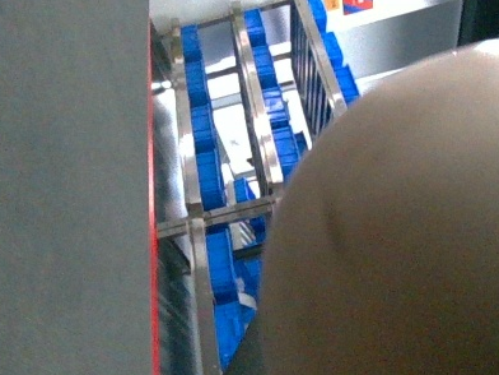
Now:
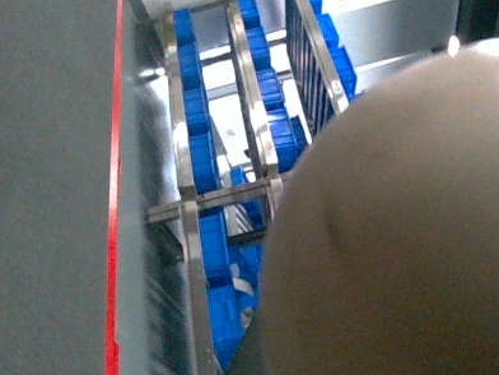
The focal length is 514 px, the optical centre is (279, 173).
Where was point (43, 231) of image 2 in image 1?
[110, 319]
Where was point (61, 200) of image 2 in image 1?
[120, 285]
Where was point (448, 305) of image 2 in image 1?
on the gripper
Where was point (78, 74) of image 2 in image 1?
[125, 157]
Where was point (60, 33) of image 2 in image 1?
[110, 123]
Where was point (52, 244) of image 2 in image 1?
[116, 328]
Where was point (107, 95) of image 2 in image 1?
[146, 167]
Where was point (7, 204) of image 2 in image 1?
[86, 304]
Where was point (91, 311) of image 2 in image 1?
out of view
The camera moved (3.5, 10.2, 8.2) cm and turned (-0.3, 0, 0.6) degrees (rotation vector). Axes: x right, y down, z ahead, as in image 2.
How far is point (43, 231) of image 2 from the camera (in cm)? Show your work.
Match in image 1: (110, 319)
Lens distortion: small
Corrected for the turn = (110, 319) rotated by (0.3, 0, -0.6) degrees = (112, 318)
Shift in y = 318 - 231 = 87 px
Pixels from centre = 318 - 173 = 145 px
Depth = (focal length * move down - pixels from centre * move ahead) / shift = (514 * 10.2 - 145 * 8.2) / 87 = (5242.8 - 1189) / 87 = 4053.8 / 87 = 46.6 cm
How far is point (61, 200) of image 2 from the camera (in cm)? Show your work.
Match in image 1: (120, 285)
Lens distortion: small
Corrected for the turn = (120, 285) rotated by (0.3, 0, -0.6) degrees = (121, 284)
Shift in y = 284 - 200 = 84 px
Pixels from centre = 284 - 173 = 111 px
Depth = (focal length * move down - pixels from centre * move ahead) / shift = (514 * 10.2 - 111 * 8.2) / 84 = (5242.8 - 910.2) / 84 = 4332.6 / 84 = 51.6 cm
